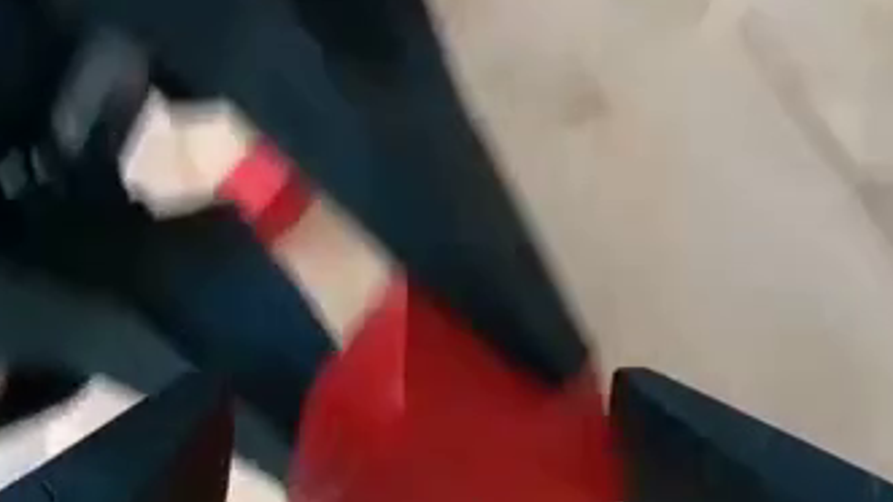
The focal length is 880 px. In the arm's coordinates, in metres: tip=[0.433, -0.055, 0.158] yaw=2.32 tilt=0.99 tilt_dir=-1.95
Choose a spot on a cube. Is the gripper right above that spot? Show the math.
Cube: pixel (451, 454)
Where the gripper would land: (429, 414)
Error right in the image ~ 0.007 m
Error up in the image ~ -0.008 m
Image right, in the arm's axes = (cos(yaw), sin(yaw)) = (cos(2.32), sin(2.32)) = (-0.681, 0.732)
Image up, in the arm's axes = (-sin(yaw), cos(yaw)) = (-0.732, -0.681)
Move = error right * image right + error up * image up = 0.007 * (-0.681, 0.732) + (-0.008) * (-0.732, -0.681) = (0.001, 0.011) m
New position = tip + move = (0.433, -0.055) + (0.001, 0.011) = (0.434, -0.044) m
Length of the move = sqrt(0.001**2 + 0.011**2) = 0.011 m
Lined up (within 0.02 m)? 0.011 < 0.02, so yes
